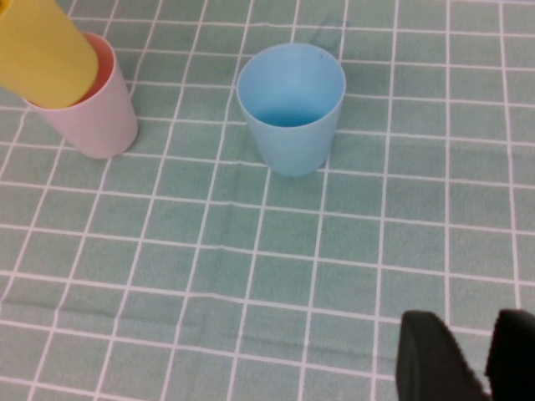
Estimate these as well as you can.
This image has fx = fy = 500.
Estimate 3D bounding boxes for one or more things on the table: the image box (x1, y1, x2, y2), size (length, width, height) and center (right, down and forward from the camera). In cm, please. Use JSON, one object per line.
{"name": "pink cup", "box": [30, 33, 138, 159], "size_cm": [7.3, 4.0, 8.7], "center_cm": [-13.6, -7.2, 42.0]}
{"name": "light blue cup", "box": [237, 43, 346, 176], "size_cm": [7.6, 7.5, 8.7], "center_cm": [2.1, -6.4, 40.3]}

